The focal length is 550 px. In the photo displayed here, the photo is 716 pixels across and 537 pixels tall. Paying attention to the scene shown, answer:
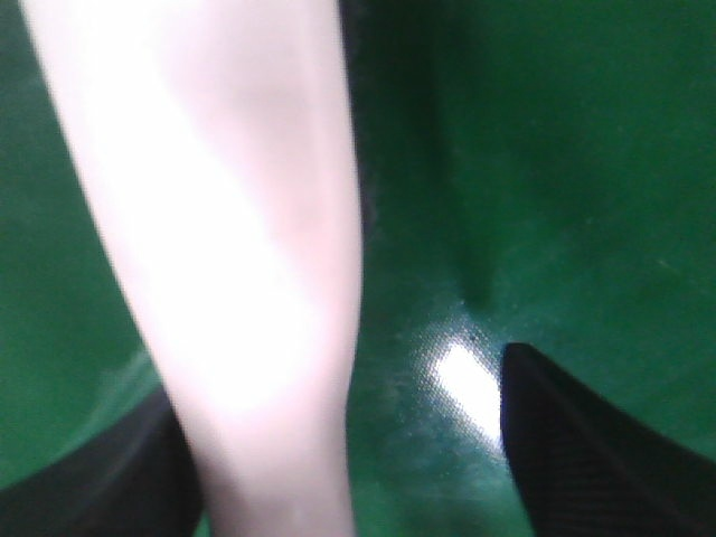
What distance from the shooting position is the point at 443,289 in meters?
0.141

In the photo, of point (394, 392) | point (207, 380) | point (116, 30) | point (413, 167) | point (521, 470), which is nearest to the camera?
point (116, 30)

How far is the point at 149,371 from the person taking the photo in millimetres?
156

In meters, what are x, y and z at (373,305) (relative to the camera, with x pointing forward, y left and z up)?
(0.144, -0.004, -0.015)

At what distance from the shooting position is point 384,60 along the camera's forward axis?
0.396 feet

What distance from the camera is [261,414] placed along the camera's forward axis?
0.089 meters

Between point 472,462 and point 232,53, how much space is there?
13.7 cm

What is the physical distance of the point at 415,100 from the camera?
0.124m

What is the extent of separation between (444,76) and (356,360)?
3.03 inches

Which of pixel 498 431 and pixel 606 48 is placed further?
pixel 498 431

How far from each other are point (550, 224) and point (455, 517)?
0.323 feet

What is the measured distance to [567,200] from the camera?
0.430 feet

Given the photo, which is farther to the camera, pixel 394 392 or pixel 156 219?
pixel 394 392

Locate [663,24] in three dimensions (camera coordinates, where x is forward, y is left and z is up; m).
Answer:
(0.116, -0.063, 0.047)

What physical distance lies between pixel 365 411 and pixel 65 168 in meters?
0.100

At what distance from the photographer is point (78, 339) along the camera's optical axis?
0.499 feet

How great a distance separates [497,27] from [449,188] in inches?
1.42

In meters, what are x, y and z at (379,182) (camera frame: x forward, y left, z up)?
(0.131, -0.005, 0.016)

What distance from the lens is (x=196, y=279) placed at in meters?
0.080

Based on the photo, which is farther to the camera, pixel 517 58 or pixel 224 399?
pixel 517 58

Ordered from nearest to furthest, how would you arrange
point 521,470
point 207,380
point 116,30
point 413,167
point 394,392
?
point 116,30 < point 207,380 < point 521,470 < point 413,167 < point 394,392

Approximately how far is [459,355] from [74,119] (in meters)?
0.108

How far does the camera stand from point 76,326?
0.151 m
